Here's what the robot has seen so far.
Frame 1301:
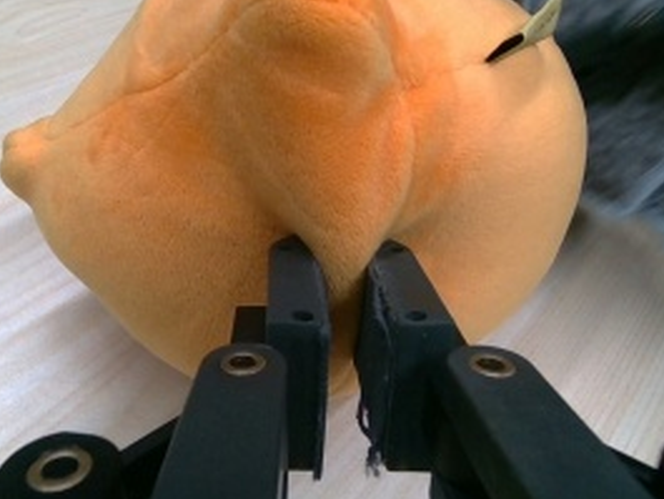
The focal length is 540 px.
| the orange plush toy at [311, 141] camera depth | 3.6 inches |
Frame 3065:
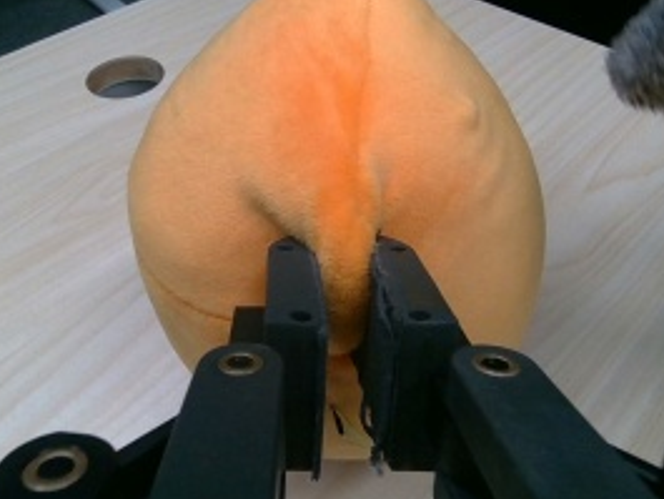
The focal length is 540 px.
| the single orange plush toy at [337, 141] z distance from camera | 3.9 inches |
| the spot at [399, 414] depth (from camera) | 3.1 inches |
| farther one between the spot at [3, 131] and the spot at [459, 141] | the spot at [3, 131] |
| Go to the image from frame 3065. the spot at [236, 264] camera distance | 4.2 inches |
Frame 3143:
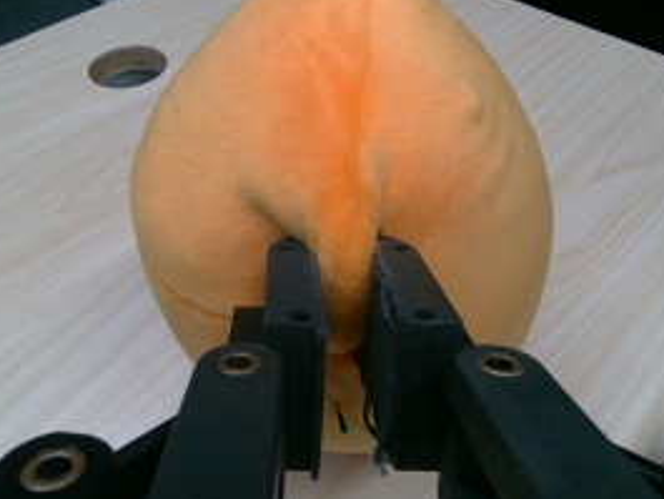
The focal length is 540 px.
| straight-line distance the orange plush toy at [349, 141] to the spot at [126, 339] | 5.9 inches |
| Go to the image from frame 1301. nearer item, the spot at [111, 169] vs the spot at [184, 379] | the spot at [111, 169] |
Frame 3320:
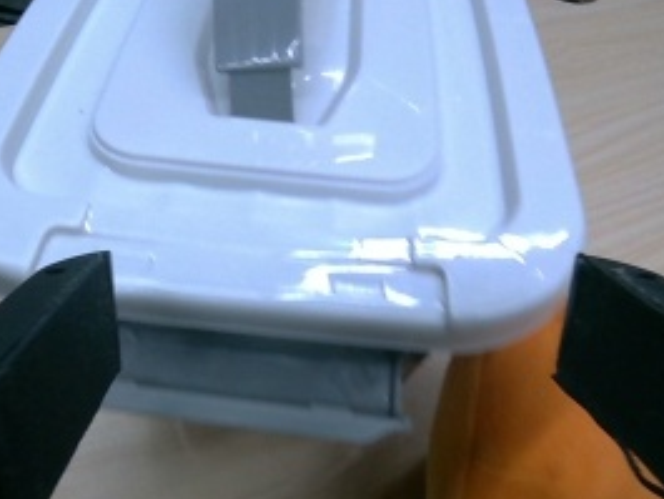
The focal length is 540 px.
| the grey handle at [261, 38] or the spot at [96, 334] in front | the spot at [96, 334] |
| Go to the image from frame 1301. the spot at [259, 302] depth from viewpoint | 4.2 inches |
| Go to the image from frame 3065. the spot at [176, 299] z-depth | 4.7 inches |
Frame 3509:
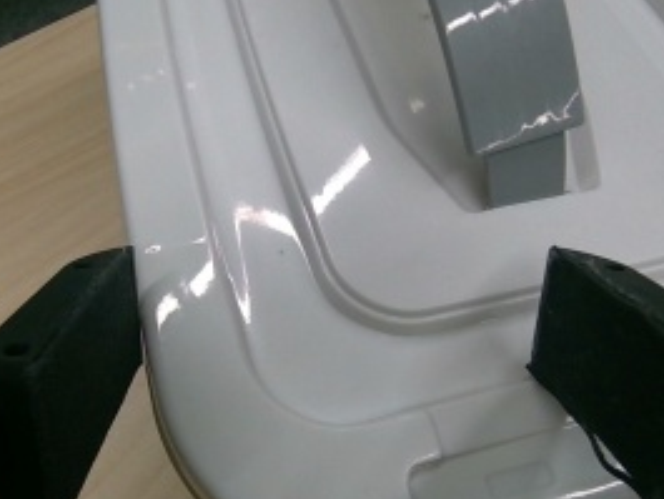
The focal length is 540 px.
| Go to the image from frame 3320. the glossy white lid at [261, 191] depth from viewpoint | 5.6 inches |
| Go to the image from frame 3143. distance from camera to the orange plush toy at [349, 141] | 4.0 inches |
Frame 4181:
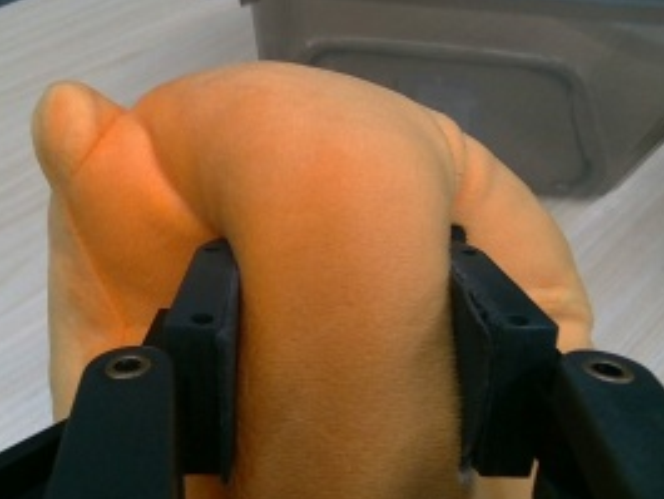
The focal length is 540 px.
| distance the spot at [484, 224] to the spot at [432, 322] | 2.1 inches |
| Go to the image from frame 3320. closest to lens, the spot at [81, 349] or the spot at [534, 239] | the spot at [81, 349] |
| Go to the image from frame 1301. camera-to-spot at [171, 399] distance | 6.3 inches |
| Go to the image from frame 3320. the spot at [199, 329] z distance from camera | 5.2 inches |
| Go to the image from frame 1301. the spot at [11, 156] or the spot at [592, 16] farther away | the spot at [592, 16] |
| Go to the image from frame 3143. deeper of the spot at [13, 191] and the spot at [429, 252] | the spot at [13, 191] |
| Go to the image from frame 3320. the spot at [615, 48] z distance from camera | 17.6 inches |
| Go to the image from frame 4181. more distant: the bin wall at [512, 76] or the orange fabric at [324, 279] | the bin wall |
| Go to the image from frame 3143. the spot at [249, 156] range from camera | 4.0 inches |
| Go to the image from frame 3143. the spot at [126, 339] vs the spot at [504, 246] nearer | the spot at [504, 246] |
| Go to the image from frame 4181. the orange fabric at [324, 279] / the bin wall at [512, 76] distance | 7.6 inches |
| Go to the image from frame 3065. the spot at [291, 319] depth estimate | 3.1 inches |
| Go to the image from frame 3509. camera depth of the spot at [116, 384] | 3.4 inches |
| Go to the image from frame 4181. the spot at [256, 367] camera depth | 3.3 inches |
